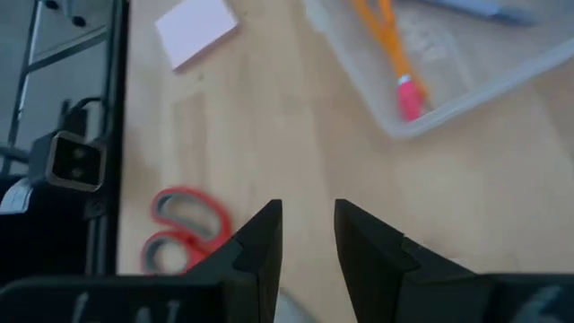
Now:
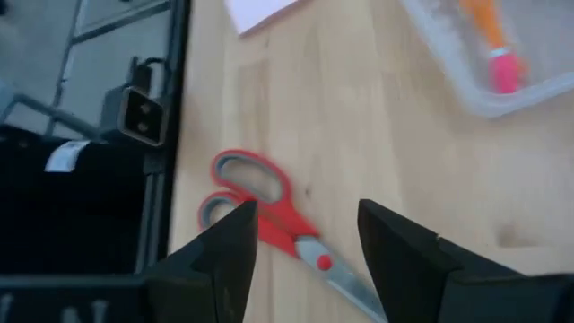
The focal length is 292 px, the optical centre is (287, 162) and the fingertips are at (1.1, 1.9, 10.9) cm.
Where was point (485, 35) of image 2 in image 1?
[393, 63]
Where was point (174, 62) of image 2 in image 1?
[112, 98]
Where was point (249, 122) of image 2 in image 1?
[188, 159]
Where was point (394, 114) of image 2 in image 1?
[322, 140]
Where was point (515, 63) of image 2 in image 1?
[419, 89]
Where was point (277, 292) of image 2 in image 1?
out of view
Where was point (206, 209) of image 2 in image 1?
[149, 250]
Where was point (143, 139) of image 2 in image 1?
[76, 186]
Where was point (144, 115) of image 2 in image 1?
[78, 160]
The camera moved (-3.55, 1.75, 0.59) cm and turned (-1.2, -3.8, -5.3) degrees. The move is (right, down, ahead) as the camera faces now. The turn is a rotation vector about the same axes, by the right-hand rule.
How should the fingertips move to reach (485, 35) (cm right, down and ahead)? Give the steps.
Match in image 1: (393, 63)
Lens distortion: small
Without the rotation = (393, 63) rotated by (1.2, 3.8, 5.3) degrees = (426, 65)
Disparity in x = 426 - 485 = -59 px
Pixels from centre = 426 - 287 = 139 px
Depth = (focal length * move right - pixels from centre * move ahead) / disparity = (292 * (-3.55) - 139 * 0.59) / (-59) = (-1036.6 - 82.01) / (-59) = -1118.61 / (-59) = 19.0 cm
Right of the camera ≈ 13.1 cm
Down from the camera ≈ -8.4 cm
Offset = (right, down, depth) - fingertips = (13.1, -8.4, 19.0) - (1.1, 1.9, 10.9) = (12.0, -10.3, 8.1) cm
Between the fingers? no
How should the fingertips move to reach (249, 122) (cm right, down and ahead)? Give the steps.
Match in image 1: (188, 159)
Lens distortion: small
Without the rotation = (188, 159) rotated by (1.2, 3.8, 5.3) degrees = (210, 145)
Disparity in x = 210 - 249 = -39 px
Pixels from centre = 210 - 287 = -77 px
Depth = (focal length * move right - pixels from centre * move ahead) / disparity = (292 * (-3.55) - (-77) * 0.59) / (-39) = (-1036.6 - (-45.43)) / (-39) = -991.17 / (-39) = 25.4 cm
Right of the camera = (x - centre x) * depth / focal length = (249 - 287) * 25.4 / 292 = -3.3 cm
Down from the camera = (y - centre y) * depth / focal length = (122 - 162) * 25.4 / 292 = -3.5 cm
Offset = (right, down, depth) - fingertips = (-3.3, -3.5, 25.4) - (1.1, 1.9, 10.9) = (-4.4, -5.4, 14.5) cm
Between the fingers? no
